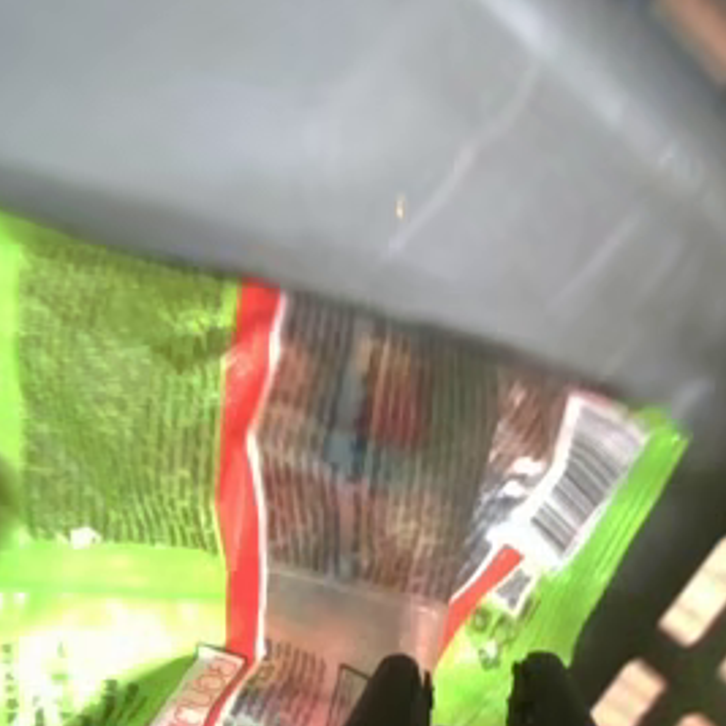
**How much length does the barcode at (x=602, y=441) have? Tell me briefly.**
The longest measurement of the barcode at (x=602, y=441) is around 0.034 m.

**From this vantage point, how far off is the barcode at (x=602, y=441)? Tell me briefly.**
Seen from the camera, the barcode at (x=602, y=441) lies at a depth of 0.174 m.

**Let me check the distance from the barcode at (x=602, y=441) to the packet at (x=221, y=466). Tell me briefly.**
As the crow flies, the barcode at (x=602, y=441) to the packet at (x=221, y=466) is 0.074 m.

